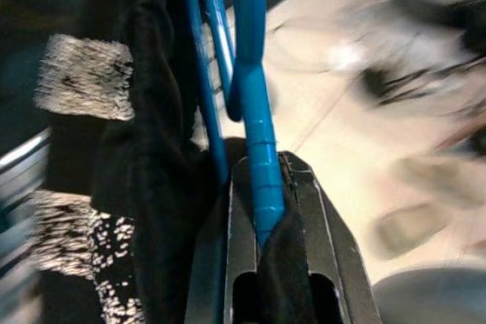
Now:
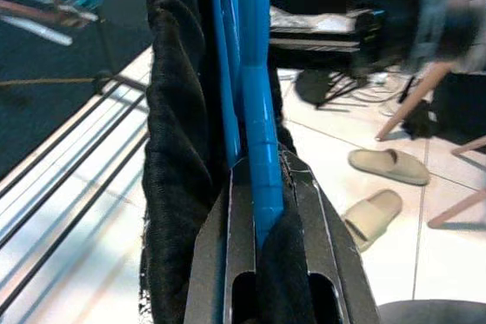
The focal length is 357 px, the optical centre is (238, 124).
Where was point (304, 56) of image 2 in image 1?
moved
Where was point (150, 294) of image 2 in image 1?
on the gripper
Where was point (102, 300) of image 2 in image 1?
hidden
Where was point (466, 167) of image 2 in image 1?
out of view
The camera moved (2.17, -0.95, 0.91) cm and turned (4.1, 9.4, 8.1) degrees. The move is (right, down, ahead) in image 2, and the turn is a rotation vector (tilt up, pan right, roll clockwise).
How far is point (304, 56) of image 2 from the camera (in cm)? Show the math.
Same point in image 1: it moved, so can't triangulate
Depth by eye ~ 21.3 cm
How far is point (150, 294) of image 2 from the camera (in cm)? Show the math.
Same point in image 1: it moves with the camera, so can't triangulate
Depth by eye ~ 7.5 cm
